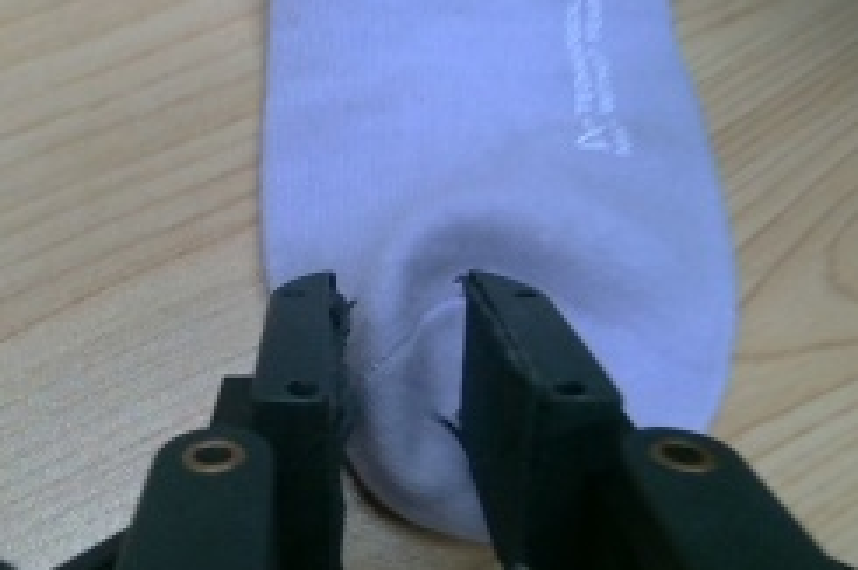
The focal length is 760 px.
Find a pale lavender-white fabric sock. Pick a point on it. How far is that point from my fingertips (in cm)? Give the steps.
Where the fingertips would meet: at (387, 344), depth ≈ 11.4 cm
Pale lavender-white fabric sock: at (485, 127), depth ≈ 13.7 cm
Ahead = object depth - fingertip depth = 13.7 - 11.4 = 2.3 cm
Right of the fingertips ≈ 2.0 cm
Down from the fingertips ≈ -3.8 cm
Distance = √(ahead² + right² + down²) = √(2.3² + 2.0² + (-3.8)²) = 4.9 cm
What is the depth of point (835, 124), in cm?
14.7
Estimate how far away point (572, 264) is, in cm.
10.4
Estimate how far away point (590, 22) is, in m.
0.15
